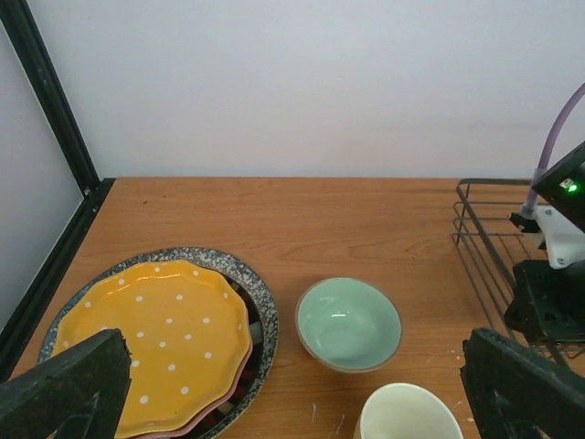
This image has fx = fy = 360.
**Question:** Aligning with the mug at (407, 413). Lateral correction? Vertical correction? I need it in inches. Leave out the unit. Use signs: + is right and down.
**Answer:** +4.0, +8.6

**Question:** How far left or right should I steer the arm to line up with the stacked plates at (155, 343)? I need it in inches. Leave out the unit. Count right as positive.
**Answer:** -5.8

**Question:** Which direction, left or right, aligns the end effector with the bowl at (348, 323)?
**Answer:** right

**Question:** Report the depth value at the mug at (407, 413). I need it in inches. Leave out the unit.
**Answer:** 12.5

**Question:** How far away along the pointing direction is the bowl at (348, 323) from the gripper fingertips? I need it in inches. Leave out the unit.
**Answer:** 10.9

